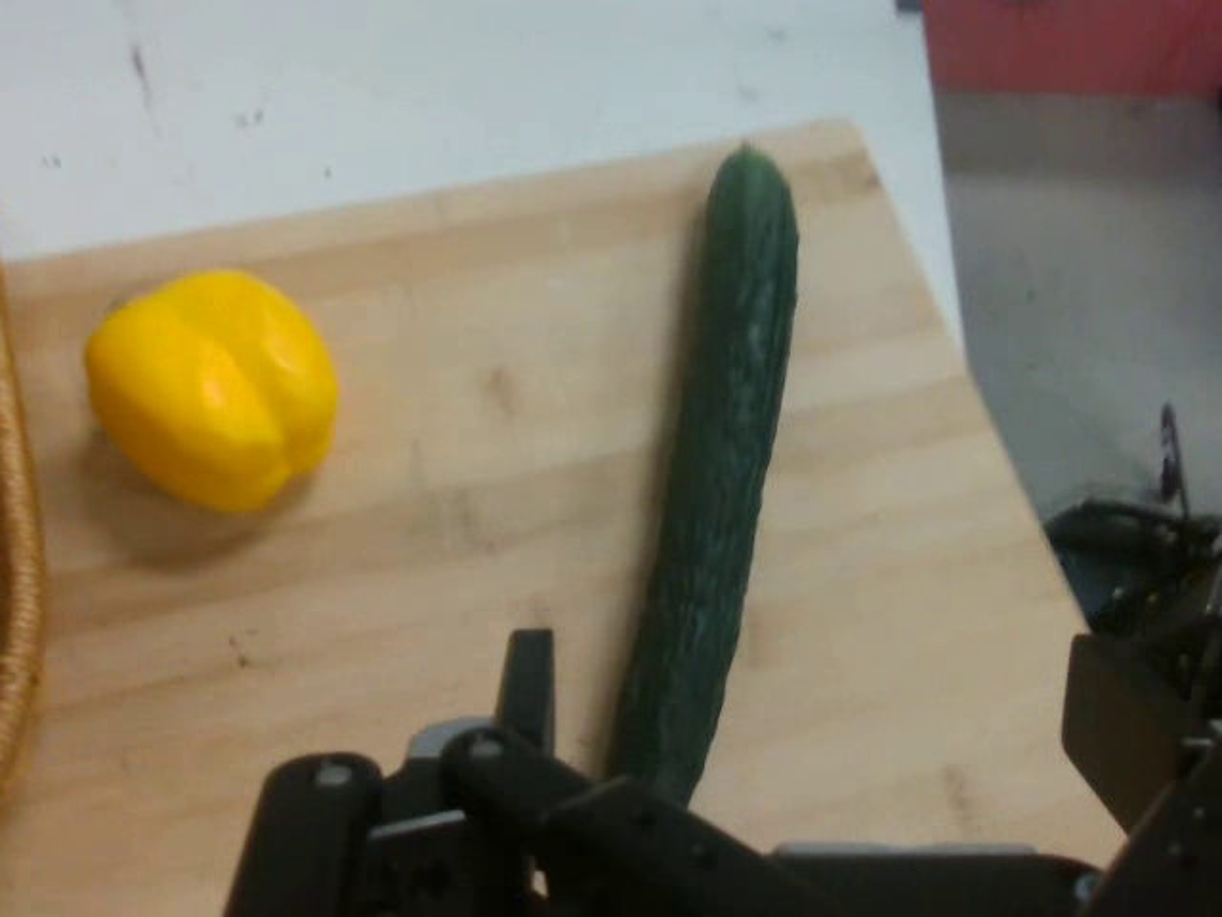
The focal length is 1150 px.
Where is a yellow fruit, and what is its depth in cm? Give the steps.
Location: (210, 371)
Edges: (146, 294), (285, 480)
Size in pixels = sqrt((285 - 146)^2 + (480 - 294)^2) = 232 px
True size: about 7.7 cm
Depth = focal length * true size / size in pixels = 1150 * 7.7 / 232 = 38.2 cm
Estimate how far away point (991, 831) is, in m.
0.398
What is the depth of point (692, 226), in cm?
49.2
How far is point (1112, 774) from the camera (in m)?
0.154
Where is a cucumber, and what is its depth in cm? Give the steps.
Location: (673, 688)
Edges: (669, 466), (763, 483)
Size in pixels = sqrt((763 - 669)^2 + (483 - 466)^2) = 96 px
True size: about 3.4 cm
Depth = focal length * true size / size in pixels = 1150 * 3.4 / 96 = 40.7 cm
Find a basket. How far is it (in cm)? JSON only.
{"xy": [23, 574], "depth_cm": 34.5}
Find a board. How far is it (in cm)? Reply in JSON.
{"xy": [499, 319], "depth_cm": 46.6}
